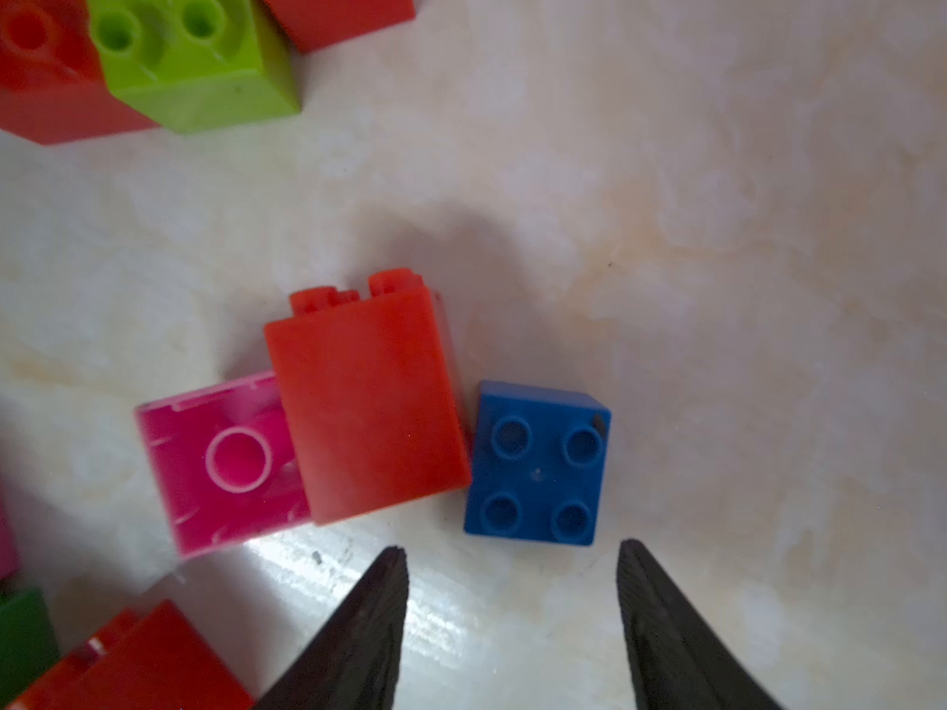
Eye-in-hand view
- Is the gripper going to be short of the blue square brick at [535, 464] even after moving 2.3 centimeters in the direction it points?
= nope
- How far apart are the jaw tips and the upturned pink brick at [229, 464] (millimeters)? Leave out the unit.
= 69
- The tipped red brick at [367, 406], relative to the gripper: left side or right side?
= left
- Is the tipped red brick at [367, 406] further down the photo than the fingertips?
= nope
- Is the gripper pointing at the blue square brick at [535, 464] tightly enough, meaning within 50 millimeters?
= yep
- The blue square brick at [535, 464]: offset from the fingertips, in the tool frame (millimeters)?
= 5 to the right, 20 up and 11 forward
